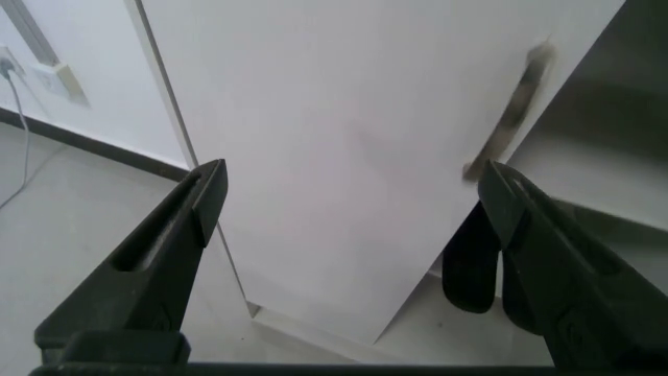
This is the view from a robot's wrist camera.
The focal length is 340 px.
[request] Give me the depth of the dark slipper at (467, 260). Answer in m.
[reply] 0.416 m
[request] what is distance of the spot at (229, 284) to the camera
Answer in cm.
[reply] 71.3 cm
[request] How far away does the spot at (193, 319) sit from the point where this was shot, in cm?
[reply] 66.8 cm
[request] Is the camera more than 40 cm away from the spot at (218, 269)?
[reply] yes
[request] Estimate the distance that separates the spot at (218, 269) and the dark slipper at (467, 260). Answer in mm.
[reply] 514 mm
